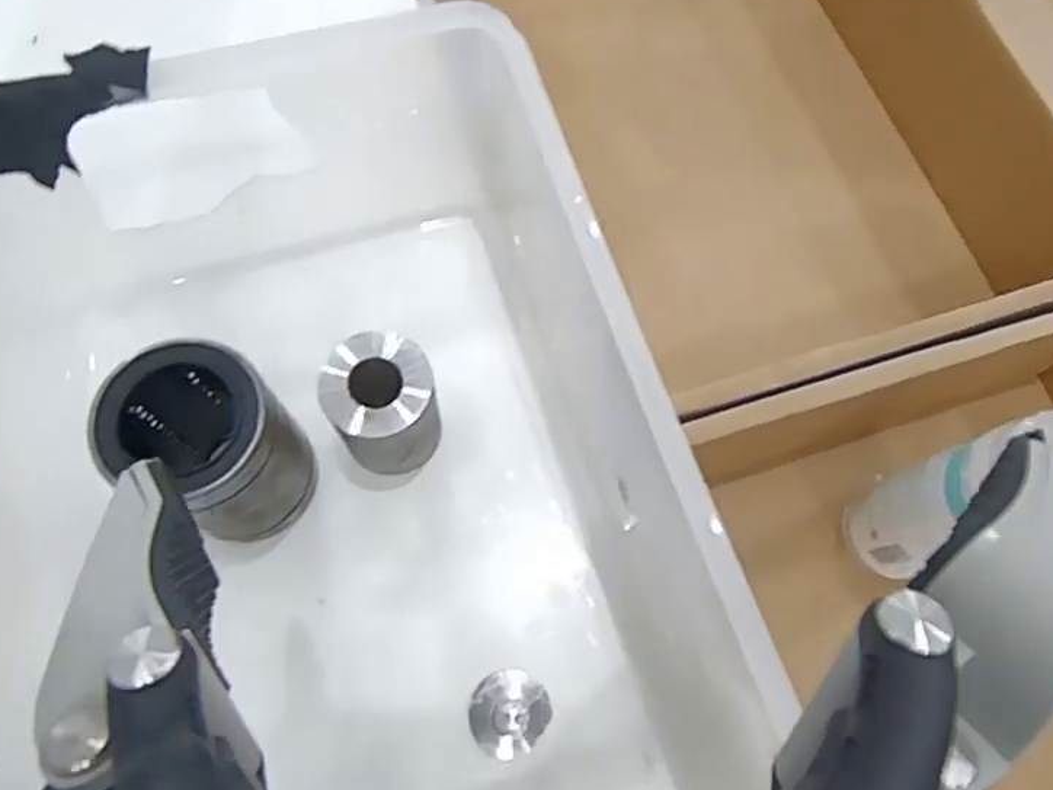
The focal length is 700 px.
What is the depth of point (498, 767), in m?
0.24
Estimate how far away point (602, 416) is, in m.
0.23
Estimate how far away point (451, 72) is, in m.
0.24
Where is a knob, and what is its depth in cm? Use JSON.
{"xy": [509, 712], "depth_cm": 20.6}
